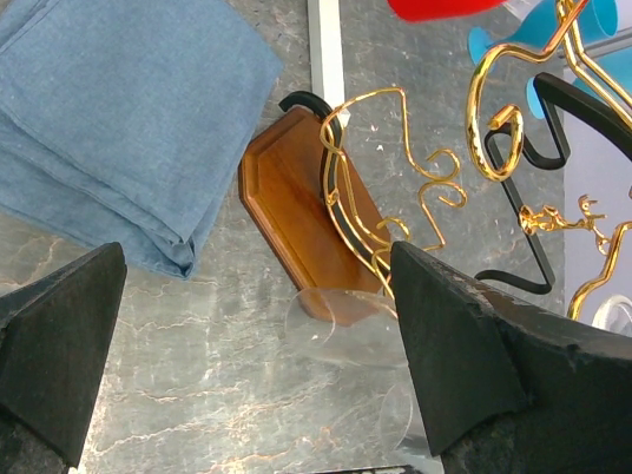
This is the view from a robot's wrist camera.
**Side of the blue cloth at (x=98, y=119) with respect to the end effector: left or right?**
left

**For this image, determine the depth of the blue cloth. [centimetres] Leave out the unit.**
33.5

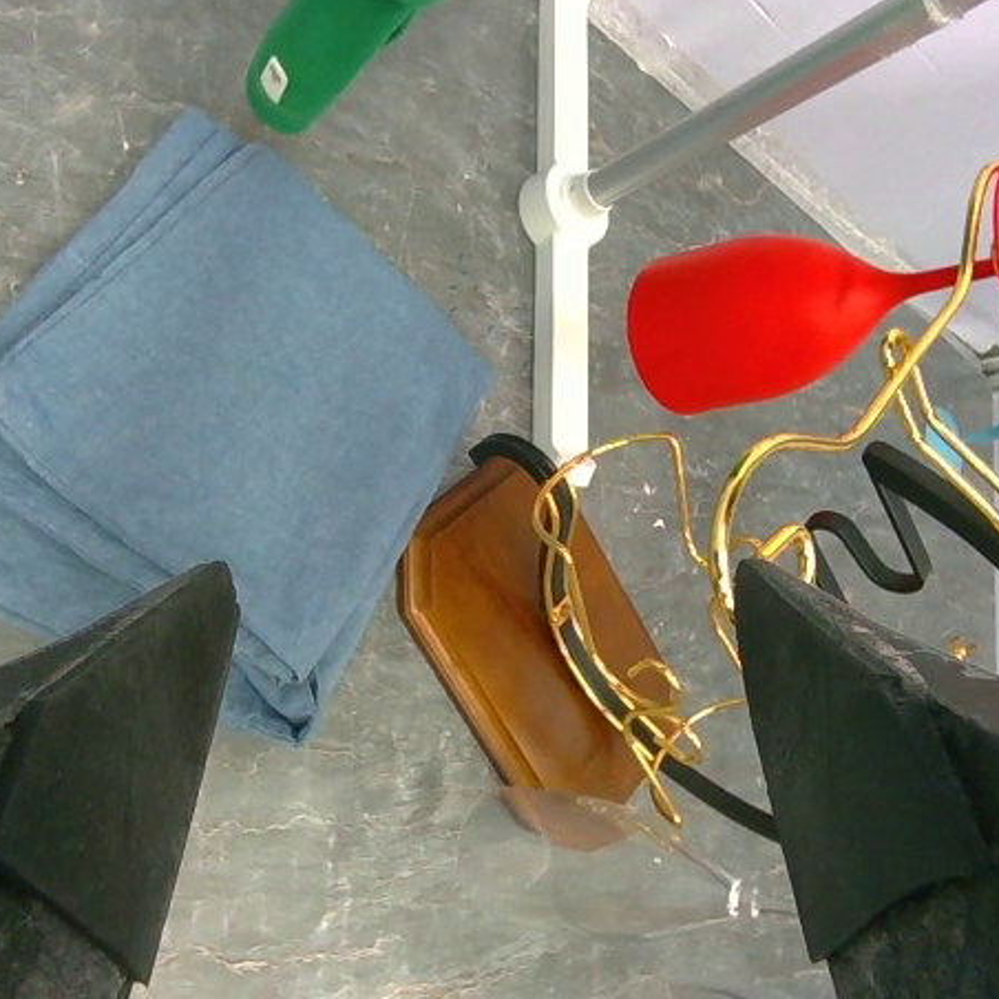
**Side of the blue cloth at (x=217, y=381) with respect to the end effector: left or right?**
left

**For this image, determine the depth of the blue cloth at (x=217, y=381). [centimetres] Leave out the unit.**
39.7

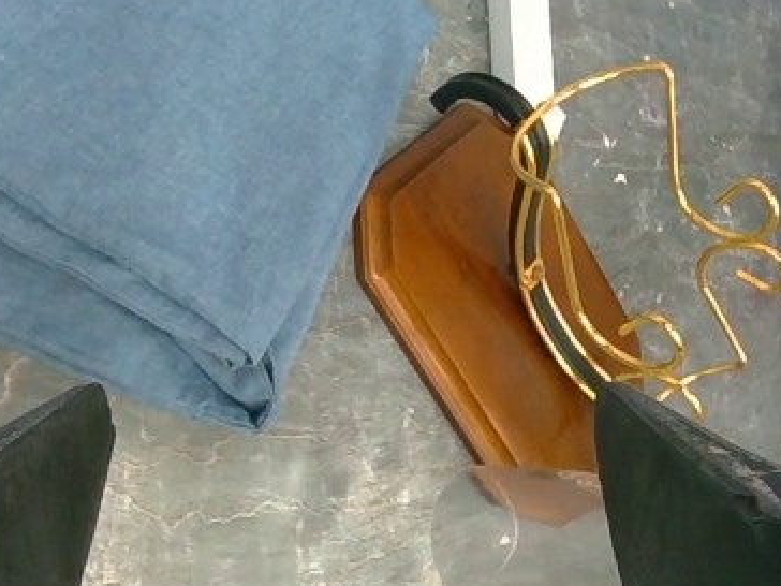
**Side of the blue cloth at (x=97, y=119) with respect to the end effector: left or right?**
left

**For this image, determine the depth of the blue cloth. [centimetres] Leave out the unit.**
32.7

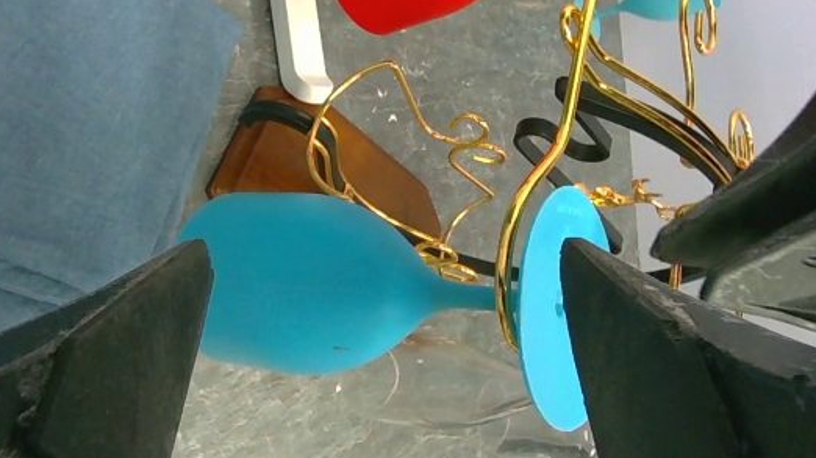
**Side of the blue cloth at (x=53, y=63) with respect to the end effector: left or right?**
left

**For this image, determine the depth of the blue cloth at (x=53, y=63). [centimetres] Leave out the unit.**
33.5

